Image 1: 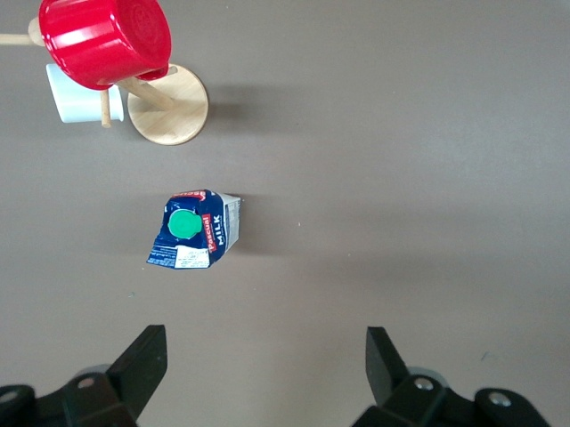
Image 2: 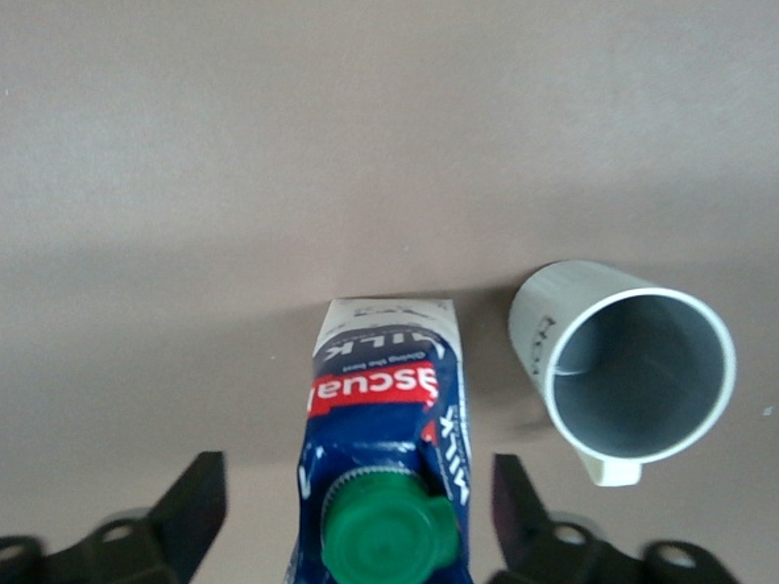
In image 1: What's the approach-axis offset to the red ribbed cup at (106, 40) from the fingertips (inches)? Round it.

The red ribbed cup at (106, 40): 4 inches.

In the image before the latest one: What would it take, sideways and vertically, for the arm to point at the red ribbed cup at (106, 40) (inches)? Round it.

Move 5 inches to the left and 7 inches up to align with the red ribbed cup at (106, 40).

